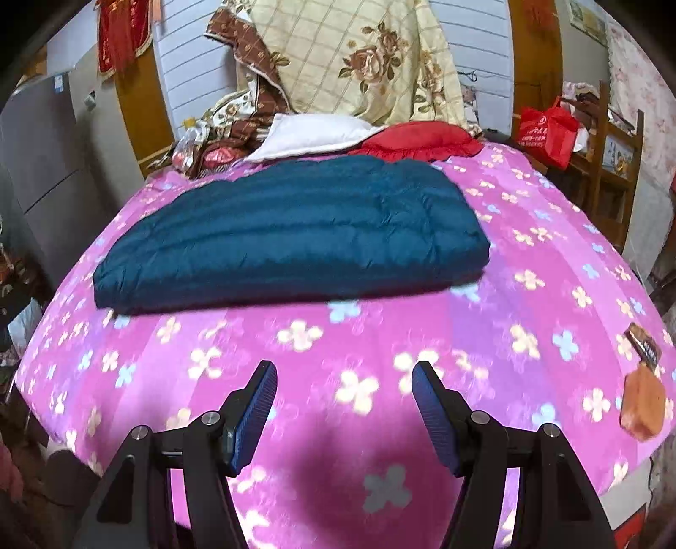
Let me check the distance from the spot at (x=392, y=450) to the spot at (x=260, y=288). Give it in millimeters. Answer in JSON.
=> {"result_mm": 196}
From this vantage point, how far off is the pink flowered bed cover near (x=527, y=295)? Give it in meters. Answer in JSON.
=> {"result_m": 0.251}
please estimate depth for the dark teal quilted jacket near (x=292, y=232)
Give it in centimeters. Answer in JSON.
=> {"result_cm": 24.9}
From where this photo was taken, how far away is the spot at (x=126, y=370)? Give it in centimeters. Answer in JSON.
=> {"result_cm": 23.5}
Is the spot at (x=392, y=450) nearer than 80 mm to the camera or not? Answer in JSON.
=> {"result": false}
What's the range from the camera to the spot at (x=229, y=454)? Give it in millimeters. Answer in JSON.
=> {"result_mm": 62}
